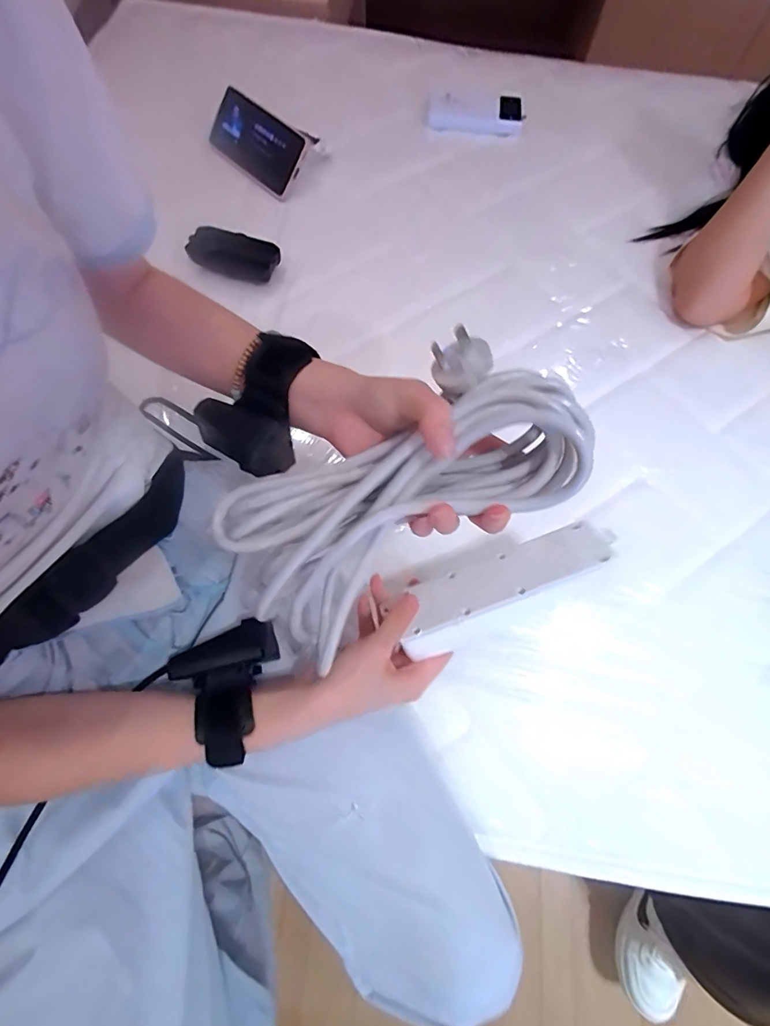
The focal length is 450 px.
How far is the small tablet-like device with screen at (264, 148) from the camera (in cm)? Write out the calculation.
Opposite edges: (216, 113), (299, 169)
Real size ≈ 13.9 cm
Apparent size = sqrt((299 - 216)^2 + (169 - 113)^2) = 100 px
Distance = focal length * real size / apparent size = 450 * 13.9 / 100 = 62.5 cm
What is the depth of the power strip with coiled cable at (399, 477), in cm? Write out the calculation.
Opposite edges: (257, 619), (574, 396)
Real size ≈ 24.5 cm
Apparent size = sqrt((574 - 257)^2 + (619 - 396)^2) = 388 px
Distance = focal length * real size / apparent size = 450 * 24.5 / 388 = 28.4 cm
